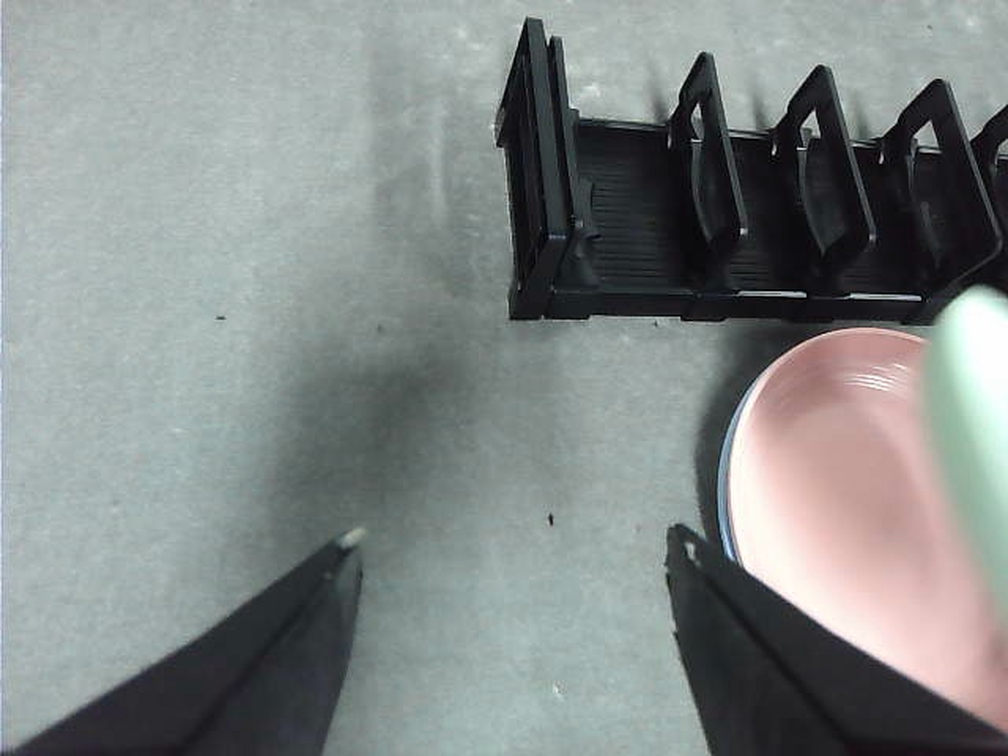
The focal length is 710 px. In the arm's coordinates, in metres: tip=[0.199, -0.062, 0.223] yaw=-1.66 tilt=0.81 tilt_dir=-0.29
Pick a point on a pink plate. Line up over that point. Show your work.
Pink plate: pixel (835, 473)
Where the gripper would land: (424, 646)
Offset right in the picture ≈ 0.205 m
Offset up in the picture ≈ 0.084 m
Picture right, in the arm's axes = (cos(yaw), sin(yaw)) = (cos(-1.66), sin(-1.66)) = (-0.089, -0.996)
Picture up, in the arm's axes = (-sin(yaw), cos(yaw)) = (0.996, -0.089)
Move = offset right * picture right + offset up * picture up = 0.205 * (-0.089, -0.996) + 0.084 * (0.996, -0.089) = (0.065, -0.212) m
Target = tip + move = (0.199, -0.062) + (0.065, -0.212) = (0.264, -0.274) m
Distance to move = sqrt(0.065^2 + (-0.212)^2) = 0.222 m
Lined up before moving (within 0.02 m)? 0.222 >= 0.02, so no
